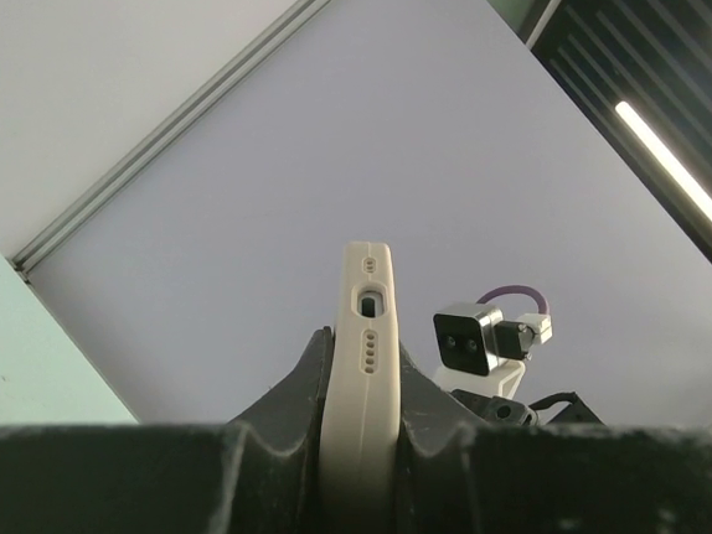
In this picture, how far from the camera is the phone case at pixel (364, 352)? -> 9.6 centimeters or so.
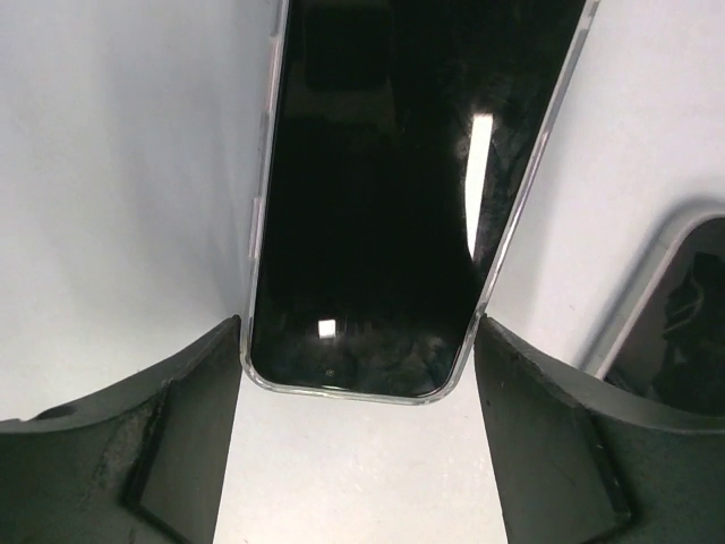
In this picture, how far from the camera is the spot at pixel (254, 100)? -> 12.6 centimeters or so.
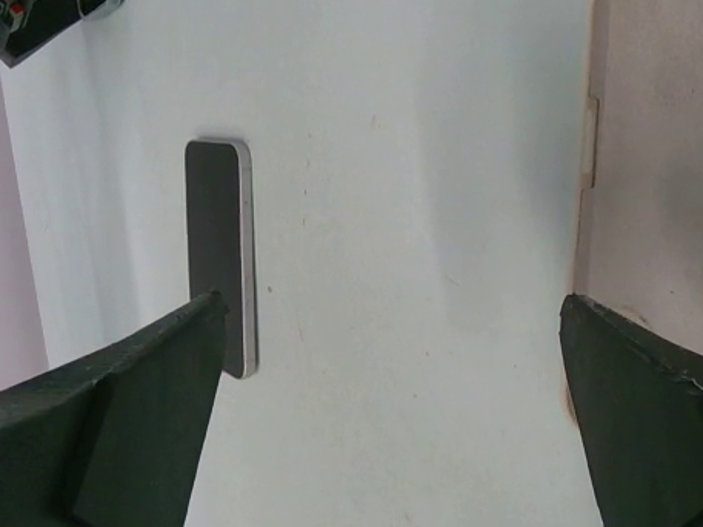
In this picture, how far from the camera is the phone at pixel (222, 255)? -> 37.4 centimeters or so.
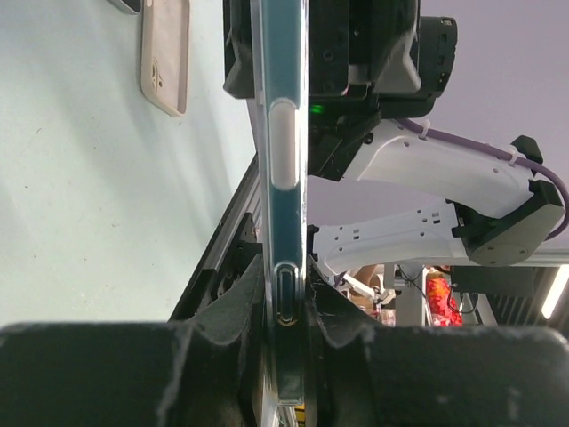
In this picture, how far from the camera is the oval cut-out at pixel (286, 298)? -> 9.9 centimeters or so.
